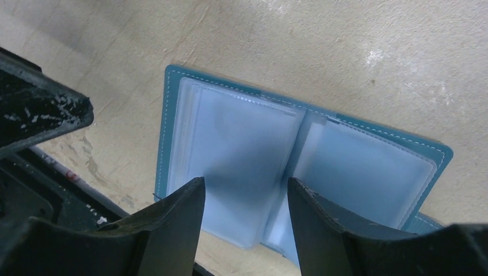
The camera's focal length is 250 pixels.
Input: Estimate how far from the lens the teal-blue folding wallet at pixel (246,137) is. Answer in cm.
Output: 14.2 cm
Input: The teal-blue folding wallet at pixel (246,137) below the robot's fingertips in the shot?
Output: no
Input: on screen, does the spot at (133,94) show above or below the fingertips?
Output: above
